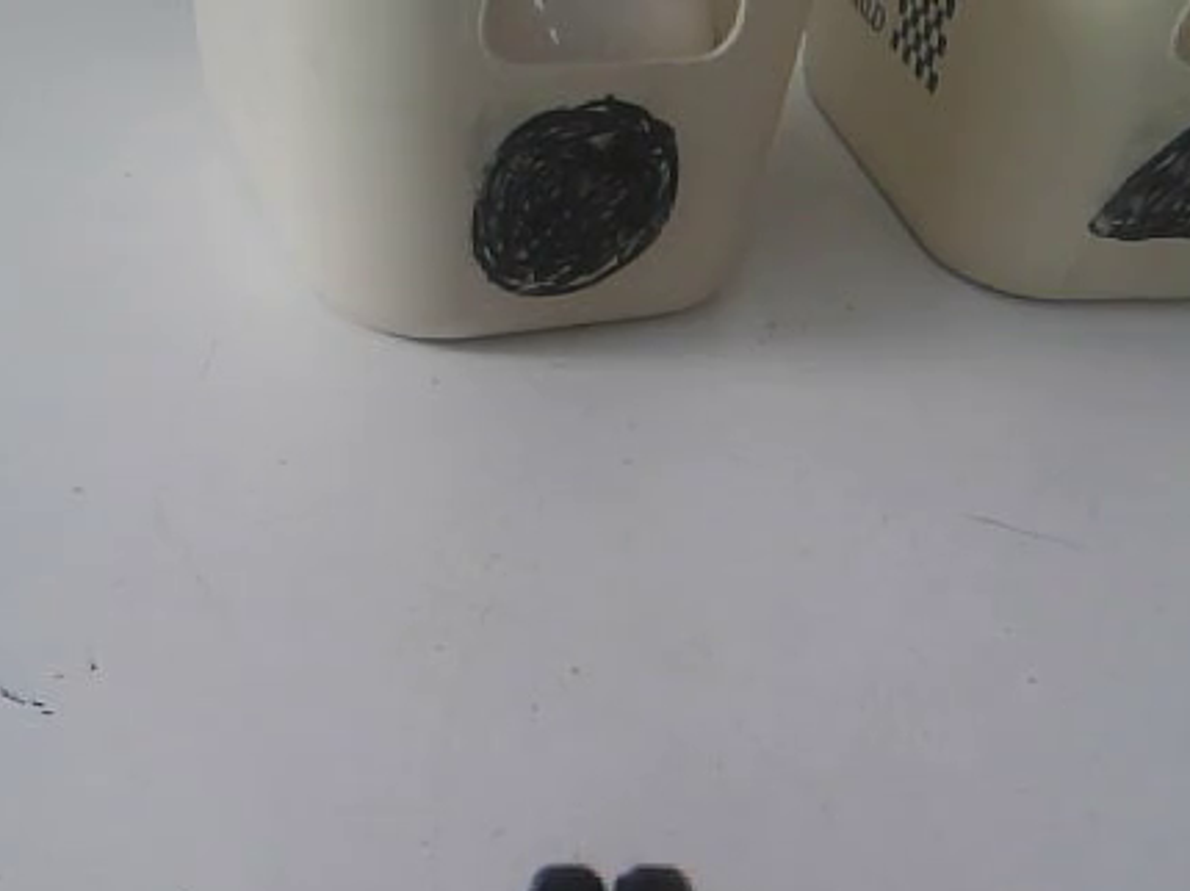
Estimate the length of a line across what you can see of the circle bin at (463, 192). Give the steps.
True size ≈ 18.0 cm
Edges: (250, 168), (759, 168)
Size in pixels = 759 − 250 = 509 px
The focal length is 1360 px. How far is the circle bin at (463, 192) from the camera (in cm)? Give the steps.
Distance from the camera = focal length × true size / size in pixels = 1360 × 18.0 / 509 = 48.1 cm
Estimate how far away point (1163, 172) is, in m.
0.512
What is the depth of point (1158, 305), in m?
0.565
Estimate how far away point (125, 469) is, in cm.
40.6
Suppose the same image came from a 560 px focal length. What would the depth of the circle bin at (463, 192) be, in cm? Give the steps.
Distance from the camera = focal length × true size / size in pixels = 560 × 18.0 / 509 = 19.8 cm
